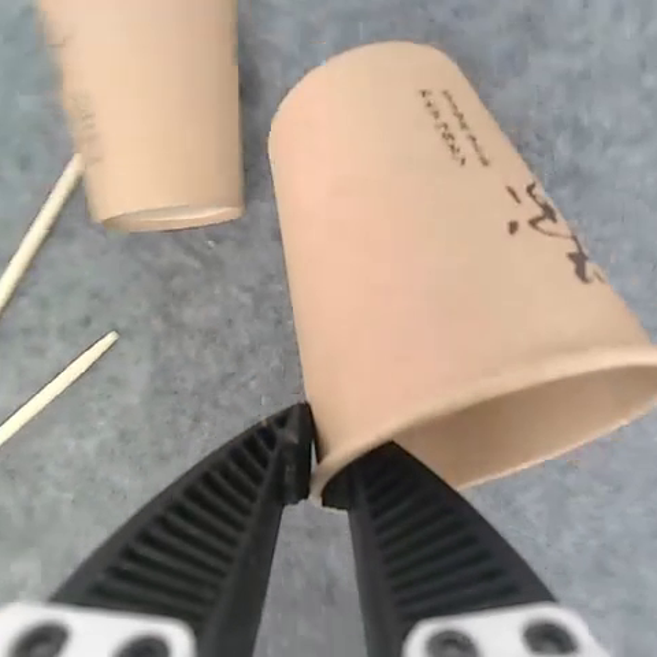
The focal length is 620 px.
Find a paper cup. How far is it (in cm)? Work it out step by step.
Location: (148, 67)
Edges: (69, 116), (239, 109)
Size in the image = √((239 − 69)² + (116 − 109)²) = 170 px
Actual size ≈ 5.8 cm
Depth = focal length × actual size / size in the image = 620 × 5.8 / 170 = 21.2 cm
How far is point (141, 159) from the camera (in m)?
0.207
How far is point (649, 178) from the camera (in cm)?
26.8
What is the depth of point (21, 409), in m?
0.247
